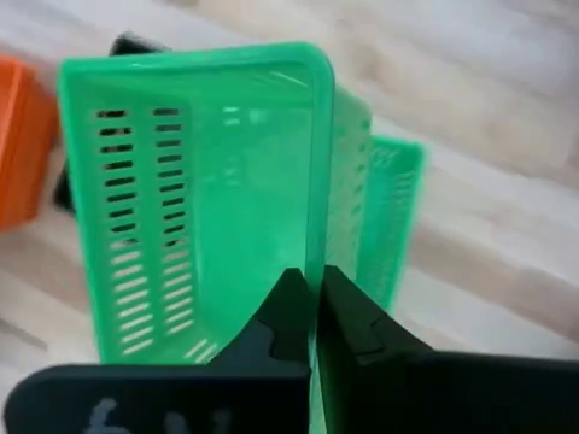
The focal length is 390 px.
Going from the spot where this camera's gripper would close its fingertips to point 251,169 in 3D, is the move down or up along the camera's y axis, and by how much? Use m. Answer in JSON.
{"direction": "up", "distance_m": 0.039}

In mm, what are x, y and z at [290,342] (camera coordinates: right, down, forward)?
(0, 21, 65)

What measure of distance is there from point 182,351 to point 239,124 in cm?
11.0

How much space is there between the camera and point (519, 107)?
1.220 ft

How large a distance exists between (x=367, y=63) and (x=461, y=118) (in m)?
0.101

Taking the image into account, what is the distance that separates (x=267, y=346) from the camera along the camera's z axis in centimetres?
6.3

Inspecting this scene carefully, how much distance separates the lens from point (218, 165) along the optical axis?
0.557 ft

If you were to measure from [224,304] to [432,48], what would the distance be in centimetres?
32.0

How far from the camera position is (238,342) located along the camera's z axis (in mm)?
64

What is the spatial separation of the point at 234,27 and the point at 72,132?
0.291 metres

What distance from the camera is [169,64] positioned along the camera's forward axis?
0.111 meters

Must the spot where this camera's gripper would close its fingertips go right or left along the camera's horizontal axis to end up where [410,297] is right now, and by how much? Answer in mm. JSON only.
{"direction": "right", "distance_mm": 109}

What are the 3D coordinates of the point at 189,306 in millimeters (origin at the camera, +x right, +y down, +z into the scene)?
(-48, 44, 185)

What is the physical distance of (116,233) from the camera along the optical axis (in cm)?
15.2

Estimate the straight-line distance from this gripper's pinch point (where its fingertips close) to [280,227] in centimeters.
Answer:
6.2

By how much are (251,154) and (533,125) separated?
1.047ft

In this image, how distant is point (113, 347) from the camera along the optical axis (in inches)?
6.21

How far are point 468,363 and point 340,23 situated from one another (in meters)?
0.394

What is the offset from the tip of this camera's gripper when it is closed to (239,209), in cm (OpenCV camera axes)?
(-2.4, -2.2, 6.3)

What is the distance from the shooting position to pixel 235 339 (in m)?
0.065

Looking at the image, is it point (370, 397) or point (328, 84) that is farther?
point (328, 84)

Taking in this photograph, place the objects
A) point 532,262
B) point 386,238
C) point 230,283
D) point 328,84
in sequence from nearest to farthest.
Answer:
point 328,84
point 230,283
point 386,238
point 532,262

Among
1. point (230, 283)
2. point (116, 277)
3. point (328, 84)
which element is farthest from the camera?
point (230, 283)

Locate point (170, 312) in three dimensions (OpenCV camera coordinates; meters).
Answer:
(-0.056, 0.045, 0.178)

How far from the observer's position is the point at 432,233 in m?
0.369

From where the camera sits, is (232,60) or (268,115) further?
(268,115)

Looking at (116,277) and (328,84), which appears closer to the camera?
(328,84)
